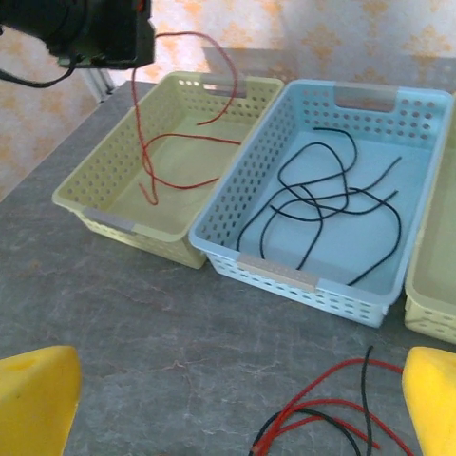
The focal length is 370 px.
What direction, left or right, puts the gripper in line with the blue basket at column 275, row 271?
right

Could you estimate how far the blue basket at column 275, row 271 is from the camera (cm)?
33.6 cm

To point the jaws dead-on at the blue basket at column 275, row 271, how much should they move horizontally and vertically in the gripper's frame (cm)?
right 3.1 cm, down 11.2 cm

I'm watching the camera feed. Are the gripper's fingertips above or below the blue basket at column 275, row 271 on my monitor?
below

